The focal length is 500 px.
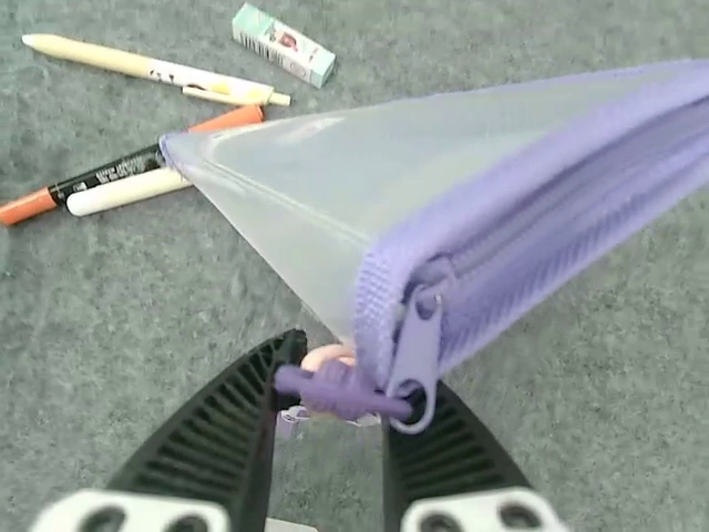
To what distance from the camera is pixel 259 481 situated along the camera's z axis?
0.295 ft

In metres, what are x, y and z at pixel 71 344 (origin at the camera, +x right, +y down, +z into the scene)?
(-0.143, 0.038, 0.244)

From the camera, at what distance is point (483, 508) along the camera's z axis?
7.6 cm

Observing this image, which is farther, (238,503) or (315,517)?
(315,517)

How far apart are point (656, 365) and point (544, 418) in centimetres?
7.9

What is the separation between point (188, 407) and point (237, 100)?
0.22 meters

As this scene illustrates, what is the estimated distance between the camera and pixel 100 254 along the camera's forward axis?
0.838ft

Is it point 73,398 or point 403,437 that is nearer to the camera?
point 403,437

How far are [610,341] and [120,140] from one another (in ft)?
0.98

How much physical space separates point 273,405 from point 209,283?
0.17 meters

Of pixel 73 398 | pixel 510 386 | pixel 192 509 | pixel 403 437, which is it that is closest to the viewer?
pixel 192 509

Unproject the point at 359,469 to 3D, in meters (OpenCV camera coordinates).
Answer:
(-0.003, 0.103, 0.254)

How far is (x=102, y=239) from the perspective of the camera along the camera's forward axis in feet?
0.84

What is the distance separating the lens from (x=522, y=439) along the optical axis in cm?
27.1

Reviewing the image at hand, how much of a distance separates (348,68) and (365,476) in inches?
9.12

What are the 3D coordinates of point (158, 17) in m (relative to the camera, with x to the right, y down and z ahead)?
(-0.119, -0.144, 0.289)

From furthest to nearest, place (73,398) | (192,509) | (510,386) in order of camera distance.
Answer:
(510,386) > (73,398) > (192,509)

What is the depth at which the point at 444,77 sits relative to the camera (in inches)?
12.33

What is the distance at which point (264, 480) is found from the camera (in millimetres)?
94

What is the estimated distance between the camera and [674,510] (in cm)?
27.6

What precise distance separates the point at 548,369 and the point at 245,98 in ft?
0.75

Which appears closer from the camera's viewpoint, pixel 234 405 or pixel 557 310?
pixel 234 405

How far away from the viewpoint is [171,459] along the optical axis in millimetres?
85
